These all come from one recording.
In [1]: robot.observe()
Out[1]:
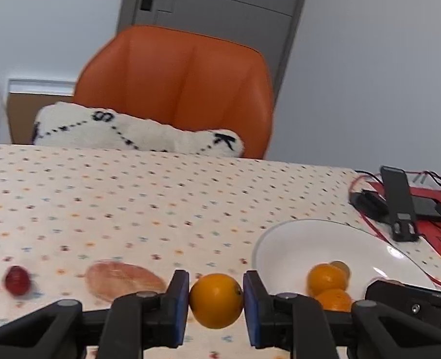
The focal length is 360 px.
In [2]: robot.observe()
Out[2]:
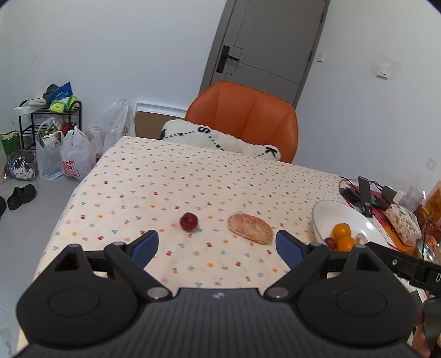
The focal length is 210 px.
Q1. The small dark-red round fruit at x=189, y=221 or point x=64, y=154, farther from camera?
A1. Point x=64, y=154.

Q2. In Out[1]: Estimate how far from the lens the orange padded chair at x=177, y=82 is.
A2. 85.8 centimetres.

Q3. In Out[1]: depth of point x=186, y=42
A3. 85.7 centimetres.

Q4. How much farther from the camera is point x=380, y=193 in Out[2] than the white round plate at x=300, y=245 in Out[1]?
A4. 31.1 centimetres.

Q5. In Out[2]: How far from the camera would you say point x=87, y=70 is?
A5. 123.9 centimetres.

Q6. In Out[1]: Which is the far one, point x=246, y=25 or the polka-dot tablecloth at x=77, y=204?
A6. Point x=246, y=25.

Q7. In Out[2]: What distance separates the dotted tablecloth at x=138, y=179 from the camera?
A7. 33.9 centimetres.

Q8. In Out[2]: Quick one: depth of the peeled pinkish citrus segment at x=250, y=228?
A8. 29.3 centimetres.

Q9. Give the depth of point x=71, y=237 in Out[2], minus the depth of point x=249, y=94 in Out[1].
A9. -60.2 centimetres.

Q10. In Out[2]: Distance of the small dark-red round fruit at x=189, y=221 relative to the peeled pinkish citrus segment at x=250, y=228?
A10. 9.0 centimetres.

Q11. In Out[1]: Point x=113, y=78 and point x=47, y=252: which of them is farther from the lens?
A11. Point x=113, y=78.

